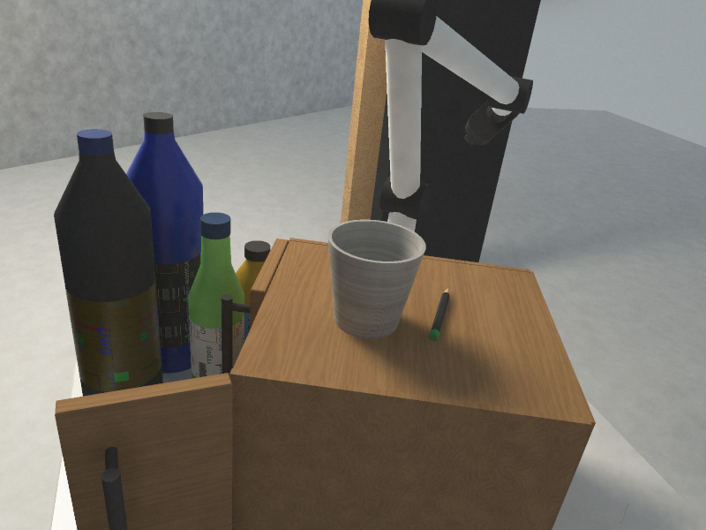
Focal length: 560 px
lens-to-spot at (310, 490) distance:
0.448 m.
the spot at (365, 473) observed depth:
0.434 m.
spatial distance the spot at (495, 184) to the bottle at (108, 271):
1.793 m.
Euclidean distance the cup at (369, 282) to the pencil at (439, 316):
0.094 m.
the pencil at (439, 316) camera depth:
0.483 m.
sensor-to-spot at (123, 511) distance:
0.364 m.
